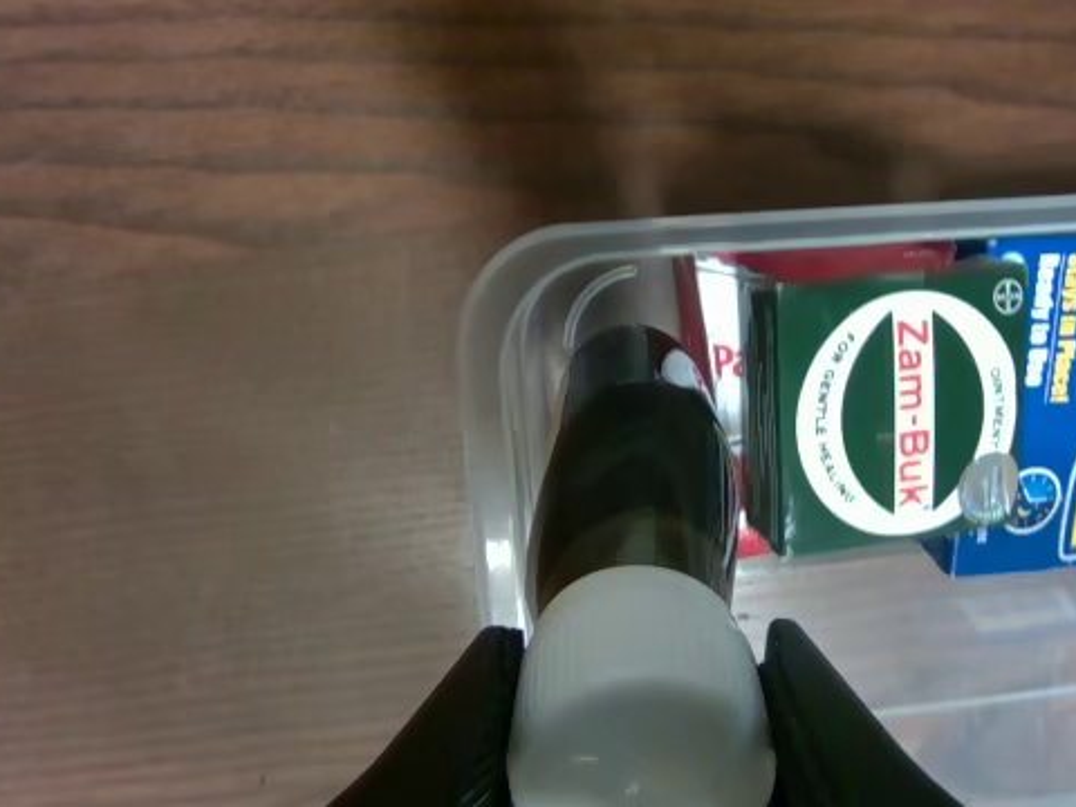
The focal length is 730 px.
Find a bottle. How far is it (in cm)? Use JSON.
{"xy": [639, 718], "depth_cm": 7.2}
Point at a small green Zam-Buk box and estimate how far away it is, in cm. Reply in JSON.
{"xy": [888, 350], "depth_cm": 16.0}
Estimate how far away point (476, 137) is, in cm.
20.1
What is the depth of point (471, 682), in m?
0.076
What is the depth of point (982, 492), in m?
0.171
